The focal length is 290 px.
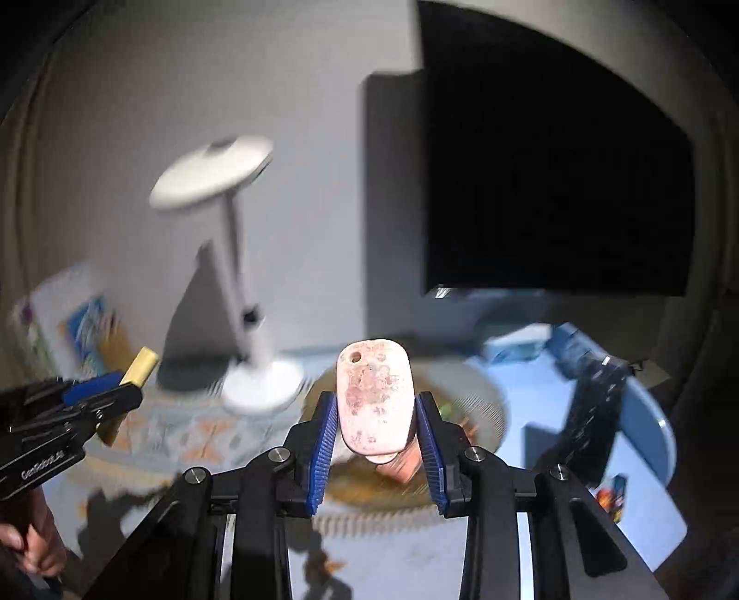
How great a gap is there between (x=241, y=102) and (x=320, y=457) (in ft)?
1.848

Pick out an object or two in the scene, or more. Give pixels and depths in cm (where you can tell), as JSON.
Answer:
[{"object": "round basket", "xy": [485, 402], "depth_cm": 38.1}, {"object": "pink tag", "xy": [373, 404], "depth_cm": 11.5}, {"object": "blue table", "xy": [647, 416]}, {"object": "dark screen", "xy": [554, 185], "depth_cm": 36.2}, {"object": "gold bar", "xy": [141, 367], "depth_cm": 14.7}]

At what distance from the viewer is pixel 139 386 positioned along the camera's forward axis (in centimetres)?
14.1

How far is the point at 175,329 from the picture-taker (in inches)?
21.07

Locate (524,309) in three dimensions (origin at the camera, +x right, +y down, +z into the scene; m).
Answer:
(0.346, -0.042, 0.585)

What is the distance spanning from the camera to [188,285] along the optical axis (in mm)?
495

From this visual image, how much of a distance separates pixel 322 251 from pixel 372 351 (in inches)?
15.97

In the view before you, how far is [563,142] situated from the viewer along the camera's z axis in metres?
0.325

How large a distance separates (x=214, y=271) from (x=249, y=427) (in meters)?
0.305

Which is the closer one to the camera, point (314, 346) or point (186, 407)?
point (186, 407)

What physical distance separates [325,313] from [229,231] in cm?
24.3

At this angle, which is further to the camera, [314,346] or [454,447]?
[314,346]

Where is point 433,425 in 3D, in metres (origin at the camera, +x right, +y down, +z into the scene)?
(0.022, 0.035, 0.096)

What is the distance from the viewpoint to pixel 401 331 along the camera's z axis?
0.584 m

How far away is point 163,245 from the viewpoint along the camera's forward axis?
45.1cm

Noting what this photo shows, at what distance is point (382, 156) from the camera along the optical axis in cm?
42.9

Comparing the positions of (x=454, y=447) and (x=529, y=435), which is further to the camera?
(x=529, y=435)

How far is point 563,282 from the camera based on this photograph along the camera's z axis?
0.444 metres
